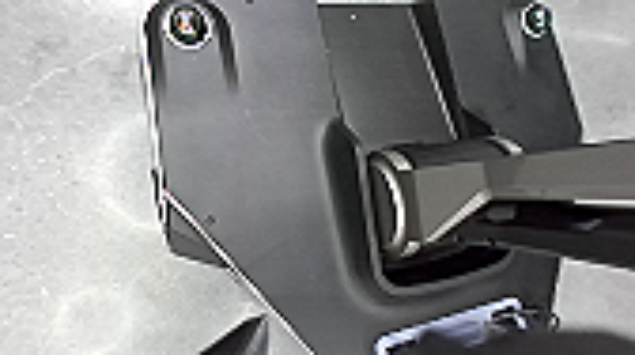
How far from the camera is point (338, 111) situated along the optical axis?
0.444 metres

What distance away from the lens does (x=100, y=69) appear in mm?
653

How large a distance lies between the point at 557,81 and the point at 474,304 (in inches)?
15.40

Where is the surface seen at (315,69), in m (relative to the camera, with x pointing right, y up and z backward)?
(-0.002, 0.141, -0.449)

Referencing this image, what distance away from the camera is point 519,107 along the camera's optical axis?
531 mm

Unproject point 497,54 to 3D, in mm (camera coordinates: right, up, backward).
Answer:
(282, 193, -538)

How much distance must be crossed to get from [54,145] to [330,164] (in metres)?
0.546

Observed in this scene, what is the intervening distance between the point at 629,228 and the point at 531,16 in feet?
1.525

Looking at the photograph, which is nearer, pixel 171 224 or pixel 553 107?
pixel 171 224

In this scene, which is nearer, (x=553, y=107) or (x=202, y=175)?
(x=202, y=175)

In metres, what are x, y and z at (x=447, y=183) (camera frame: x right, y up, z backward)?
(0.119, -0.005, -0.314)

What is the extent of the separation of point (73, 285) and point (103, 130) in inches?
11.60

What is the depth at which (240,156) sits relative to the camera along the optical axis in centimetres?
40.8

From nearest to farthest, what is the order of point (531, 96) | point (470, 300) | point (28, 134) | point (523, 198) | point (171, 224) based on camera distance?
point (523, 198) → point (171, 224) → point (470, 300) → point (531, 96) → point (28, 134)

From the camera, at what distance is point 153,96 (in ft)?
1.297

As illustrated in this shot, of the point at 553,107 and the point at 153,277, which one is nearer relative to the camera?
the point at 553,107

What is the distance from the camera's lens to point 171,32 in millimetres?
399

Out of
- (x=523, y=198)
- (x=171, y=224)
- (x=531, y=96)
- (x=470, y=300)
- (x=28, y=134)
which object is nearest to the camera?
(x=523, y=198)

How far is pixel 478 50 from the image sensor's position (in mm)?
530

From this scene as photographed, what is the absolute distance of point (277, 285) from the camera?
388mm

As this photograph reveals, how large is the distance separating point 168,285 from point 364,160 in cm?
50.4

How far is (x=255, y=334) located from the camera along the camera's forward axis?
10.4 cm

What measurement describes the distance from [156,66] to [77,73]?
365mm
